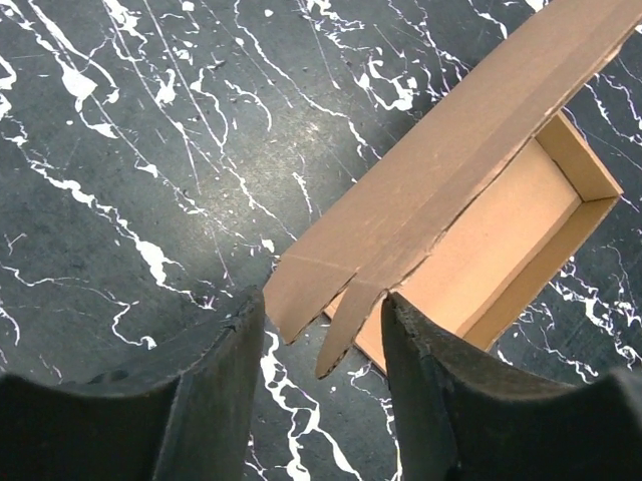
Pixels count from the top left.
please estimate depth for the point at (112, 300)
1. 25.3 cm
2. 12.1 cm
1. 25.3 cm
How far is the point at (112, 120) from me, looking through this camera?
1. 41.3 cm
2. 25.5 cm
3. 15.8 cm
2. 25.5 cm
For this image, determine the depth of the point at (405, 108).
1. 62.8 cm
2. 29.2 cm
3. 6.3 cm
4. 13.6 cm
2. 29.2 cm
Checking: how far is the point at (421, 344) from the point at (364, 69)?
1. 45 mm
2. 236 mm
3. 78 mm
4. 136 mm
2. 236 mm
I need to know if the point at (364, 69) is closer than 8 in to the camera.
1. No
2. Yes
1. No
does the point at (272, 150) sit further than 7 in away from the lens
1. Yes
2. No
1. Yes
